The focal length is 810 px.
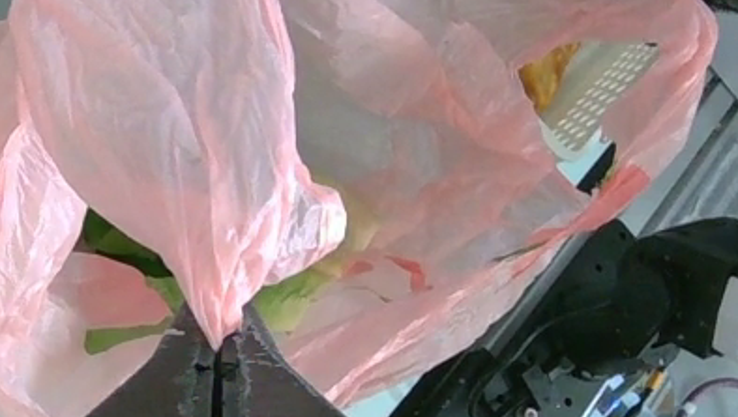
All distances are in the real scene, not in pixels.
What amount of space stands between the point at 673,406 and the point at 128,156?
594 mm

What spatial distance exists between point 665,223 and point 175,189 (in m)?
0.632

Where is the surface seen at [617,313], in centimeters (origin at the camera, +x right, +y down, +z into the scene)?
(15.3, 6.6, 54.0)

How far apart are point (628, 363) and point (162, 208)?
0.484 metres

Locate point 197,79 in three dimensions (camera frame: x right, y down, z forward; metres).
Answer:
(-0.030, -0.023, 0.138)

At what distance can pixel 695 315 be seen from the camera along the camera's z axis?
1.644 ft

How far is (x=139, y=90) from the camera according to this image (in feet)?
0.451

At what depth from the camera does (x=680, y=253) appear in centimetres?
50.5

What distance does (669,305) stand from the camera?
0.503 metres

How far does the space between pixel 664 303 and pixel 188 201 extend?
42.9 centimetres

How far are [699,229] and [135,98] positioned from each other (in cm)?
45.8

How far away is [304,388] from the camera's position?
9.9 centimetres

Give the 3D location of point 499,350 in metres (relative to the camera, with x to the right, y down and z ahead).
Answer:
(0.086, 0.098, 0.579)

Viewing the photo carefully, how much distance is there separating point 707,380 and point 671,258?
20.5 centimetres

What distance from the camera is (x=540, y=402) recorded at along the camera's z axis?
575 mm

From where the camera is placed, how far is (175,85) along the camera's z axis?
5.42 inches

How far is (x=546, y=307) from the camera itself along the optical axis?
1.960 feet

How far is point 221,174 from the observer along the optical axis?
128mm
